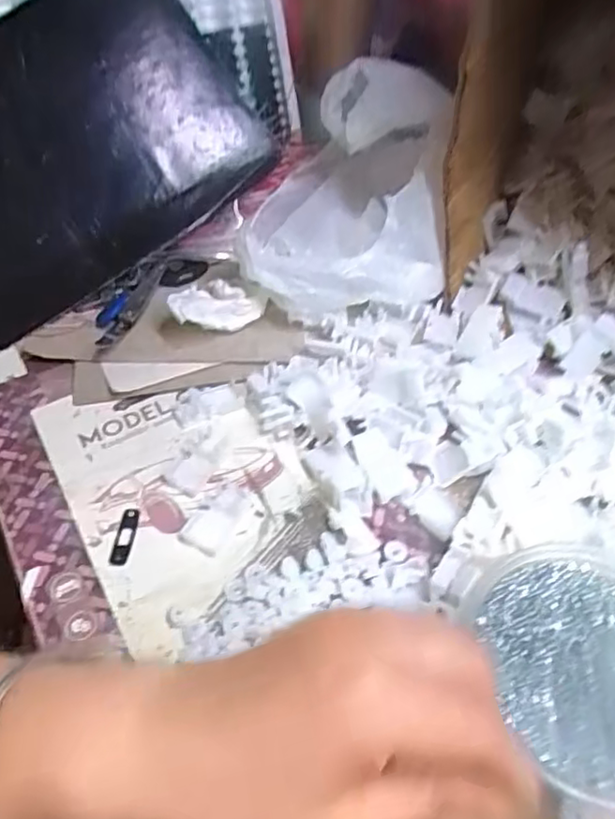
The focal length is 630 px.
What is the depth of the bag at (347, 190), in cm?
47.8
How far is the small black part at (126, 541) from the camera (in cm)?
36.3
